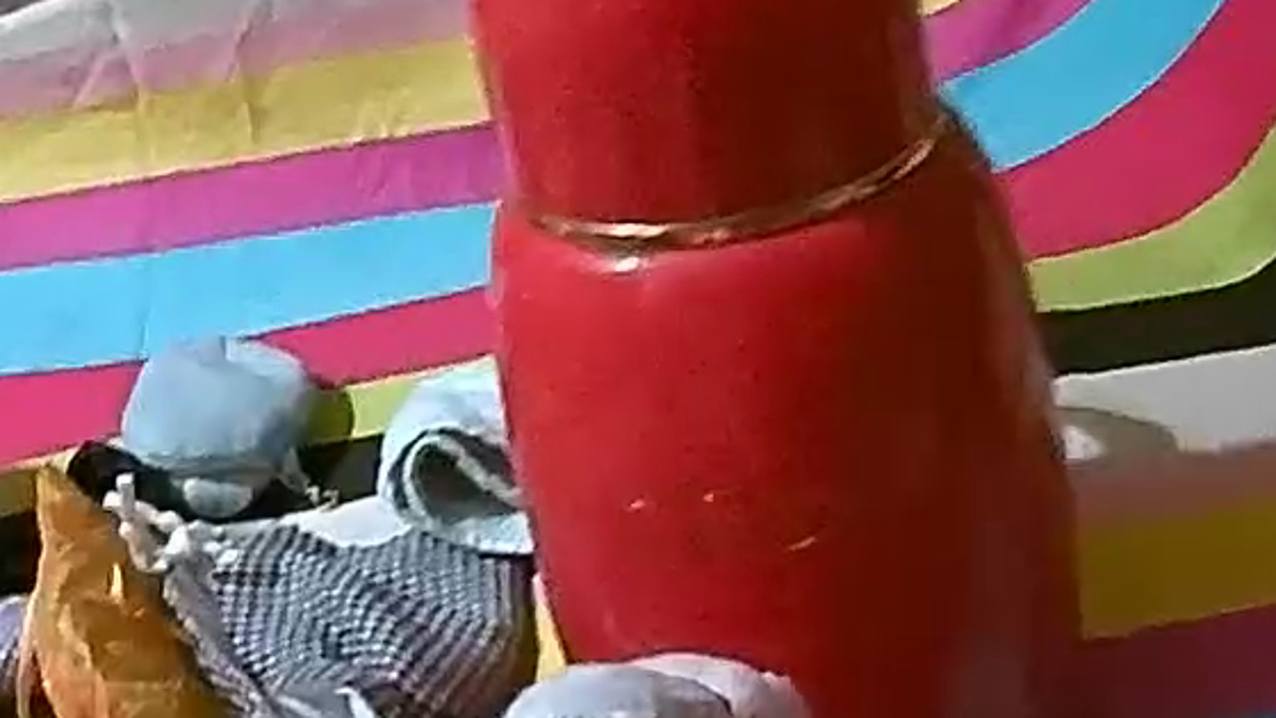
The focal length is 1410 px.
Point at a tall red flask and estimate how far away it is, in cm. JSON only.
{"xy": [773, 359], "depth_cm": 25.8}
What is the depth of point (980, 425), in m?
0.277
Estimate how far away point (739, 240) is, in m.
0.252
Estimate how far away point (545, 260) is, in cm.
27.6
